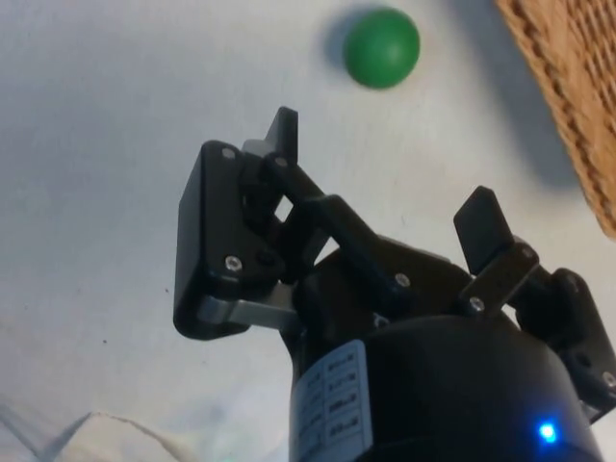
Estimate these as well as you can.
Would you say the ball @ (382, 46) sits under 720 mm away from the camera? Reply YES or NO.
YES
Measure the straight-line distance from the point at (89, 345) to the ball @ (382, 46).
The distance is about 361 mm.
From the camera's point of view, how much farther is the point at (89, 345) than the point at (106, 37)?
Around 166 mm, I think.
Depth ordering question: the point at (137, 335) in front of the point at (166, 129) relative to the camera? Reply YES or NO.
NO
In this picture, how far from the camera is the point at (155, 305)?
Maybe 487 mm.
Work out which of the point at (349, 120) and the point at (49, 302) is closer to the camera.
The point at (349, 120), by the look of it.
